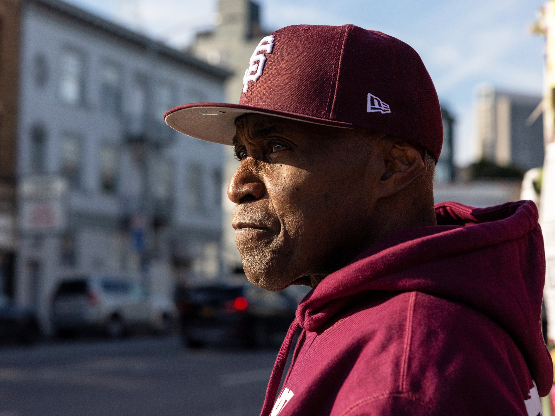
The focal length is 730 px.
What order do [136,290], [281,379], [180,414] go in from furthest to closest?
1. [136,290]
2. [180,414]
3. [281,379]

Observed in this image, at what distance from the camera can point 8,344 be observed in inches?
746

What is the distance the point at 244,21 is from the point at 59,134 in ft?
81.0

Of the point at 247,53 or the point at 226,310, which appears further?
the point at 247,53

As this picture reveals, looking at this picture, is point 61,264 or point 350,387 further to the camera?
point 61,264

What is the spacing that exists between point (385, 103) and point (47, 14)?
27.6 metres

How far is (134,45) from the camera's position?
30.9 metres

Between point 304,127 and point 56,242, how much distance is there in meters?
26.2

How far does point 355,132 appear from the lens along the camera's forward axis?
4.65ft

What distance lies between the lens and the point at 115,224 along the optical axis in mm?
29638

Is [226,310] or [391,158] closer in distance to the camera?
[391,158]

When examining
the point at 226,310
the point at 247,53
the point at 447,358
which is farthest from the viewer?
the point at 247,53

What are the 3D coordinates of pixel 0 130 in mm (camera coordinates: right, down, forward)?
(-9269, -2609, 24602)

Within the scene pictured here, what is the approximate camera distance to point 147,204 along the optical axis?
27.7 metres

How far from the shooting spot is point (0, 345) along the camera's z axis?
19257 mm

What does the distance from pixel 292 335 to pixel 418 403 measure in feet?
2.82

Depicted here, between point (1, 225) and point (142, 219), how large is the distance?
181 inches

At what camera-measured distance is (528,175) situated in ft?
10.4

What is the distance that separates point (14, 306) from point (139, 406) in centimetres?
1099

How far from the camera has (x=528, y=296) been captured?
1366mm

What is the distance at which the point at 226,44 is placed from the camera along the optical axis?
162 ft

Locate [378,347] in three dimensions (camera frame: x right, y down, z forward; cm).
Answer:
(15, 21, 110)

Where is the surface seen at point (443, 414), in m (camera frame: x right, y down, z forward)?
(0.23, 0.29, 1.01)
